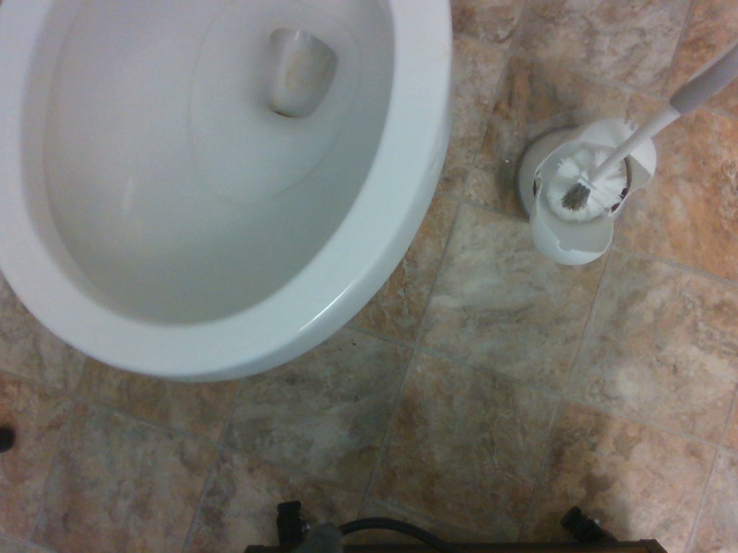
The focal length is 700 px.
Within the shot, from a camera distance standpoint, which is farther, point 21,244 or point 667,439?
point 667,439

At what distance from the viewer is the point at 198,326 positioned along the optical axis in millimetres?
527

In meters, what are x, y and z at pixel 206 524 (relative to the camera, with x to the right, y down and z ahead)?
(-0.207, 0.324, 0.891)

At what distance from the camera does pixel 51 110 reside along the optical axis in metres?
0.589

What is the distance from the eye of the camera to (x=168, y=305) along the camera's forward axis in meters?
0.567

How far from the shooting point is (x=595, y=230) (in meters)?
0.754

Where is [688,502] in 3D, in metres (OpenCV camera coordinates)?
(0.388, 0.286, 0.862)

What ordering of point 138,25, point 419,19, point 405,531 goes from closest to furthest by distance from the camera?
point 419,19
point 138,25
point 405,531

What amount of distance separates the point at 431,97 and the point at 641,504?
610 mm

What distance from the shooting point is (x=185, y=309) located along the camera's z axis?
1.853ft

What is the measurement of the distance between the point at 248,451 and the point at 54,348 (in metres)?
0.284

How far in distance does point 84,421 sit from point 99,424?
0.021 m

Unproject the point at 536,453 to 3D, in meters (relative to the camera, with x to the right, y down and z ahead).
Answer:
(0.205, 0.229, 0.871)

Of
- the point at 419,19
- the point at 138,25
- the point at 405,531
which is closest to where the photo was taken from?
the point at 419,19

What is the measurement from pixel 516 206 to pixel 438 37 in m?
0.392

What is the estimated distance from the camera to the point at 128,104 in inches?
26.26

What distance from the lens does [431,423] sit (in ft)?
2.877

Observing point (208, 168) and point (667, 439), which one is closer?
point (208, 168)

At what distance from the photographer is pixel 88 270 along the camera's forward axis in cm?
56.6

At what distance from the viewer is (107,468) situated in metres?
0.903

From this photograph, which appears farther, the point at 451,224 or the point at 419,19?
the point at 451,224

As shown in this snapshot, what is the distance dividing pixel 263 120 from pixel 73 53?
0.213 meters

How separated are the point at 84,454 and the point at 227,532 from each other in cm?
20.9
